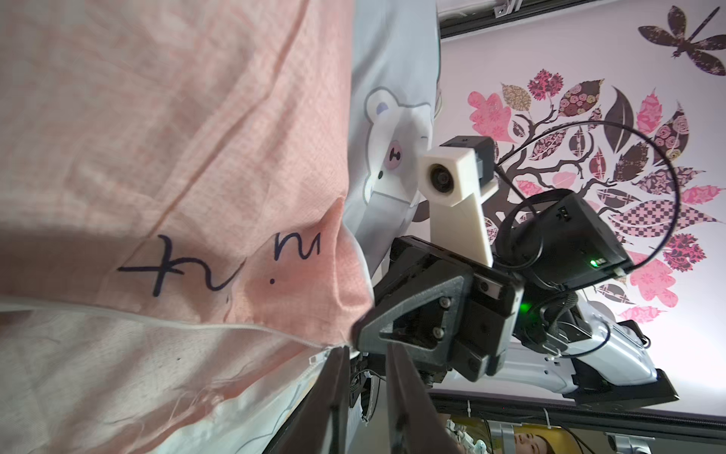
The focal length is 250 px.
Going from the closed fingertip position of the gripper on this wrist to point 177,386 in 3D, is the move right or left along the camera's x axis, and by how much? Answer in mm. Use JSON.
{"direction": "left", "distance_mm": 79}

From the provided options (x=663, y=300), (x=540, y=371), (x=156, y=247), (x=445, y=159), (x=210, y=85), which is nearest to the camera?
(x=210, y=85)

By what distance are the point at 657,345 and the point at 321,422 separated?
927 millimetres

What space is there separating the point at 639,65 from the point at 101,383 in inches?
38.97

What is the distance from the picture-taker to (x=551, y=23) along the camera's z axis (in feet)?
2.161

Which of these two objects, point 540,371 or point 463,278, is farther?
point 540,371

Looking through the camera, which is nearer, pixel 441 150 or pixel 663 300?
pixel 441 150

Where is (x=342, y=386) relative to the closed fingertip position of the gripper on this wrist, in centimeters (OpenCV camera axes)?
(-0.7, -0.3, -1.7)

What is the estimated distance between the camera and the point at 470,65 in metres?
0.723

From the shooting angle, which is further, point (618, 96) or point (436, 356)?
point (618, 96)

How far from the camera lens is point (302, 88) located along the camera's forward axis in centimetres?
7.4

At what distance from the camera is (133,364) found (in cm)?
9.2

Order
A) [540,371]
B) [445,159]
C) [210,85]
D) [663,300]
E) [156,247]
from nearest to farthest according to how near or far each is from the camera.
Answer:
1. [210,85]
2. [156,247]
3. [445,159]
4. [540,371]
5. [663,300]

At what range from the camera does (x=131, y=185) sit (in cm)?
6.1

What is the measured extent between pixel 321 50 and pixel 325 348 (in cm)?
11.7

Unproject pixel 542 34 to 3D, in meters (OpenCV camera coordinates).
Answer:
(0.471, -0.461, 0.666)

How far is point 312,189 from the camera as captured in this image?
106mm

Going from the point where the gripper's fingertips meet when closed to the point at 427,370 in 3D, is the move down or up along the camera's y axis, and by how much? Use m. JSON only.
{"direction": "down", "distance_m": 0.043}

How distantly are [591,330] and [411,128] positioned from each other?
0.275 metres

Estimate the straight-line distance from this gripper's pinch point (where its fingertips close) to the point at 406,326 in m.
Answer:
0.086

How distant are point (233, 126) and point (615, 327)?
0.442m

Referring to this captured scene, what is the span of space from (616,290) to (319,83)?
869 mm

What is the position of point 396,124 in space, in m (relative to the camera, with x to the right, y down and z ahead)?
(0.025, -0.068, 0.188)

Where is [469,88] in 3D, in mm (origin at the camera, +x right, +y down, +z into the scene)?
(302, -356, 725)

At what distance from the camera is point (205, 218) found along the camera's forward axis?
81mm

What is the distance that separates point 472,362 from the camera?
16.3cm

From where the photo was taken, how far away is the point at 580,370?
362 mm
